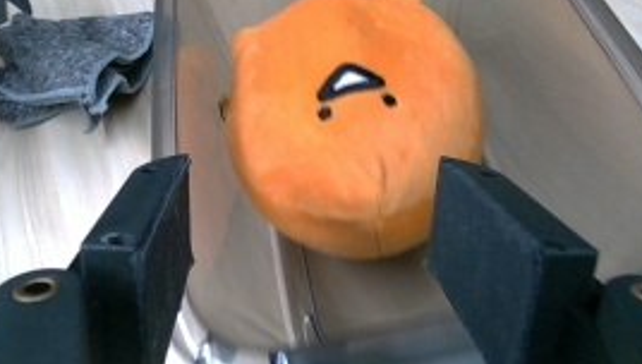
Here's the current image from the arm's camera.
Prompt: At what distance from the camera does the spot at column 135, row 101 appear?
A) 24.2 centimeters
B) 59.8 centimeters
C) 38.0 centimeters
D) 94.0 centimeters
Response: C)

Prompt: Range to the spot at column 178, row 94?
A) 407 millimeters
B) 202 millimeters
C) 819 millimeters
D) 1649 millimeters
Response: B)

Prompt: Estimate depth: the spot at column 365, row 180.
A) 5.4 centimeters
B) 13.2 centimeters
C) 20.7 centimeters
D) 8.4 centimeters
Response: C)

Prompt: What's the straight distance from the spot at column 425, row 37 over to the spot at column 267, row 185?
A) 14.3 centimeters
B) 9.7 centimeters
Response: B)

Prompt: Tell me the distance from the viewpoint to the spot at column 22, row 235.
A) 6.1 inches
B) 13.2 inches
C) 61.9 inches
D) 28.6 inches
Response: B)

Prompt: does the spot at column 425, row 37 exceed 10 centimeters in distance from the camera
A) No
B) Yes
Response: B)

